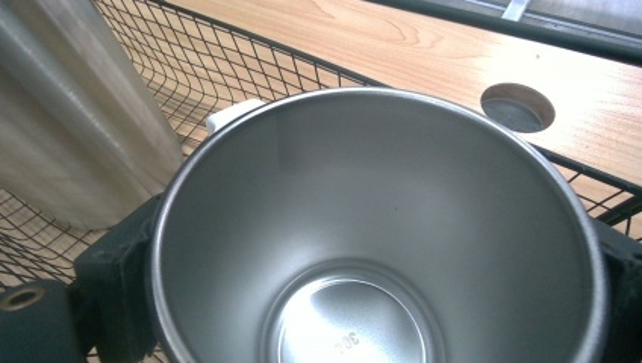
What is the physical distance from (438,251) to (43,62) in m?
0.16

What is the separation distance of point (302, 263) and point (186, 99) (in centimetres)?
19.3

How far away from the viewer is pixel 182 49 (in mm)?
270

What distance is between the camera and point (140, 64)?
0.28 m

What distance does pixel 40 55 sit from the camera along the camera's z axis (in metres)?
0.12

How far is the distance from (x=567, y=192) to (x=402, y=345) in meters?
0.07

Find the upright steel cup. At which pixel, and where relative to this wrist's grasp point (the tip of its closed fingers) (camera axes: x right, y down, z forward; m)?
(379,242), offset (0.011, 0.015, 0.001)

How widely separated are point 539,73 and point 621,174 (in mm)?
97

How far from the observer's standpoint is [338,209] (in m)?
0.11

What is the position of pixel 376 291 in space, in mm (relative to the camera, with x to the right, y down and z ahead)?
(20, 39, 117)

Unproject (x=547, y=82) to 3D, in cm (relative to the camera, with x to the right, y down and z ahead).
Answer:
(17.2, -7.5, 24.8)

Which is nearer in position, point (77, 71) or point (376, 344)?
point (376, 344)

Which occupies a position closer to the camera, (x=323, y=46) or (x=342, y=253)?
(x=342, y=253)

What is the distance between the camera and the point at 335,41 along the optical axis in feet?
0.94

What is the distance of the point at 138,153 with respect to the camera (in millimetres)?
177

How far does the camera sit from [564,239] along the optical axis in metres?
0.07

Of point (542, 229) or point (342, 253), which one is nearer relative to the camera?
point (542, 229)

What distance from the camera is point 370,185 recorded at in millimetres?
102
